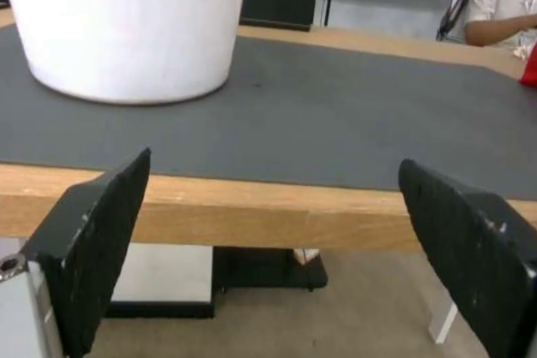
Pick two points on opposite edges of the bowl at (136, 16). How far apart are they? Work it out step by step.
True size ≈ 18.8 cm
Edges: (14, 16), (239, 16)
Size in the image = 239 - 14 = 225 px
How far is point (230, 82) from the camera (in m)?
0.36
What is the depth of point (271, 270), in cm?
120.6
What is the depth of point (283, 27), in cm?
68.7
